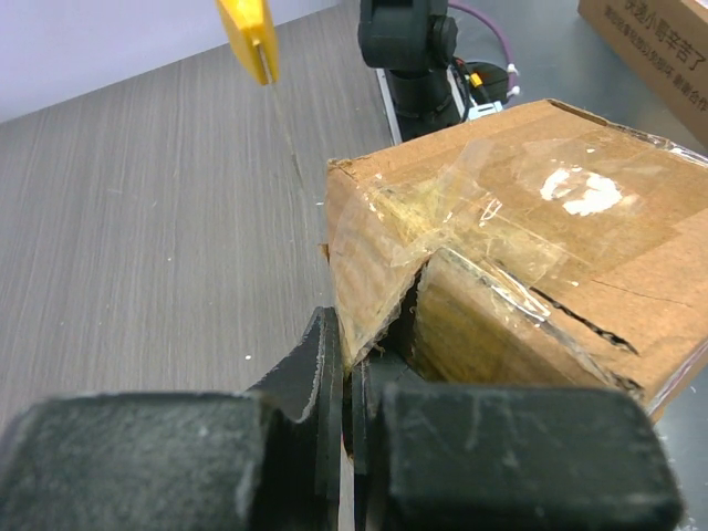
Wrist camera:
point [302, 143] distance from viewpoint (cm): 54
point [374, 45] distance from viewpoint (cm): 41
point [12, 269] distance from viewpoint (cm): 58
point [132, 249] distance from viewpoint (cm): 54
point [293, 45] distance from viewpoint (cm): 64
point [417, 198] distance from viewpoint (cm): 9
